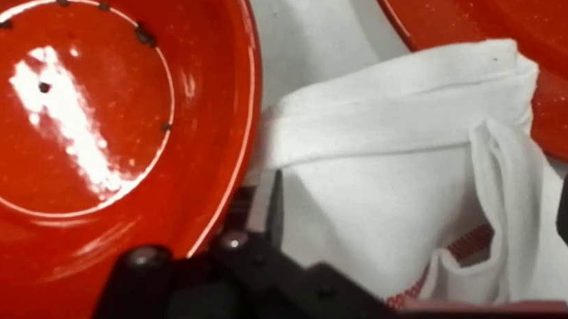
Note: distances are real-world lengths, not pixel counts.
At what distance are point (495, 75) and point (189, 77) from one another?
11.5 centimetres

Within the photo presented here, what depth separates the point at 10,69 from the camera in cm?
21.0

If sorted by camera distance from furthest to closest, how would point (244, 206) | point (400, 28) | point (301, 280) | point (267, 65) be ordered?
point (267, 65), point (400, 28), point (244, 206), point (301, 280)

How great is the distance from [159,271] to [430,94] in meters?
0.10

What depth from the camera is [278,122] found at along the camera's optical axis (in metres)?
0.17

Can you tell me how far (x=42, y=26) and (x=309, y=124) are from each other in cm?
12.2

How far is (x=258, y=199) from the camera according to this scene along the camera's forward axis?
0.455 feet

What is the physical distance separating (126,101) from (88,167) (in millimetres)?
30

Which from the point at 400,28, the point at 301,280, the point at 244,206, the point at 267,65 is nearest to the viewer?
the point at 301,280

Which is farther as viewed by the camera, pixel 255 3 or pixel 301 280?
pixel 255 3

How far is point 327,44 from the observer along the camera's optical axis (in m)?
0.21

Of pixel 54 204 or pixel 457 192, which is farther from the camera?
pixel 54 204

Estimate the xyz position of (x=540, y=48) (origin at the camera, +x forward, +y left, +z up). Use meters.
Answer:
(0.201, -0.107, 0.046)

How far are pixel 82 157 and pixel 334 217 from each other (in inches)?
4.28

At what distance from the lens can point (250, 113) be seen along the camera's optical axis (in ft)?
0.52

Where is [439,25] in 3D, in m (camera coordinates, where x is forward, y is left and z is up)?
(0.192, -0.061, 0.052)

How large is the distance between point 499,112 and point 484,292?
5.7cm

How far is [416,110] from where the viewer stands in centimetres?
15.7

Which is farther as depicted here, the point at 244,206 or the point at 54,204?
the point at 54,204

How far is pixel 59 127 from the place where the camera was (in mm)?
210

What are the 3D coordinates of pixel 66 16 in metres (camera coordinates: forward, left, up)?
(0.208, 0.087, 0.058)

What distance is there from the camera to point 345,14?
0.699ft

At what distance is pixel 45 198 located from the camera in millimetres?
209
